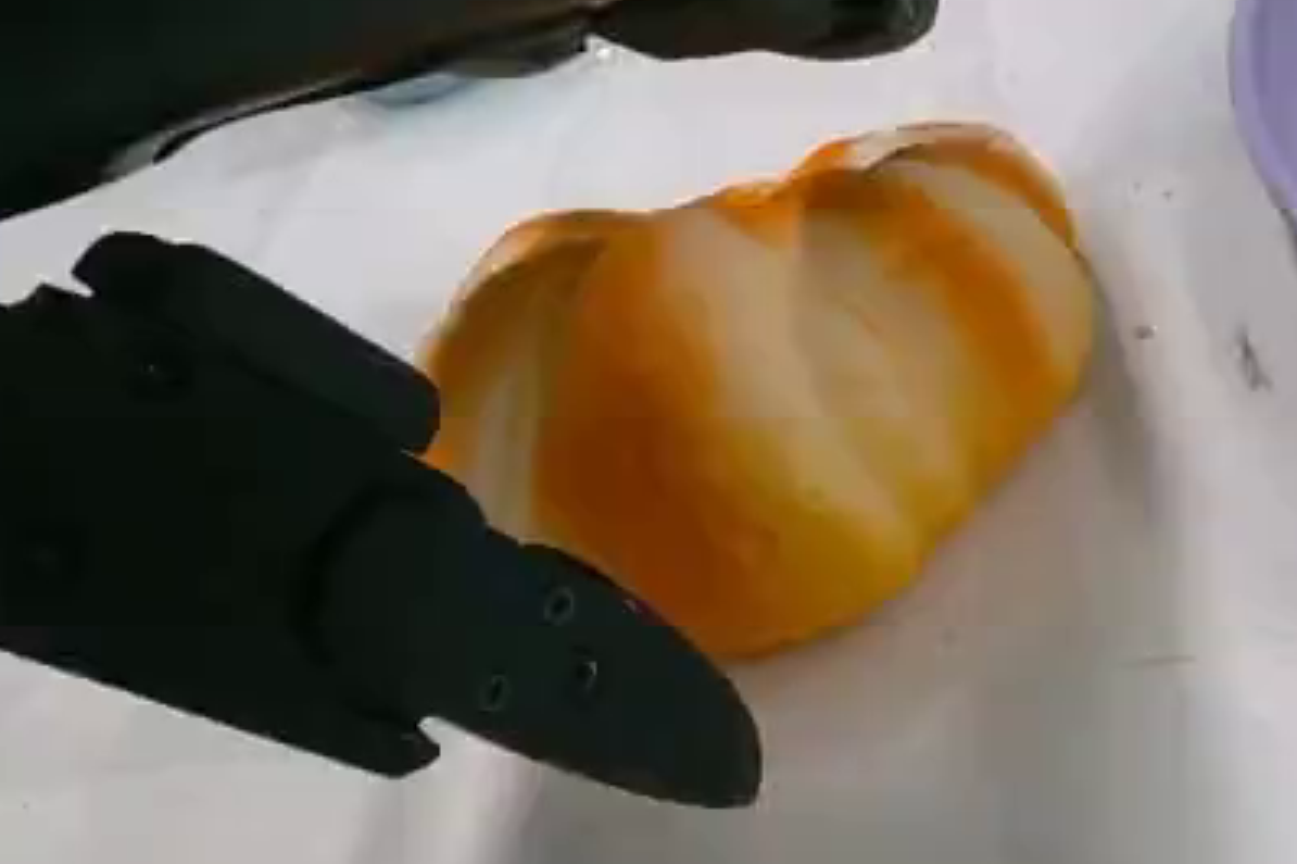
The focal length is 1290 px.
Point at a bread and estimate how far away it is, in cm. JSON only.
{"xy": [757, 396], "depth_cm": 15.7}
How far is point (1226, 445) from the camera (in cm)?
17.9
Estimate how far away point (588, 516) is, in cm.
15.9
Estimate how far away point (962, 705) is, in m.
0.164
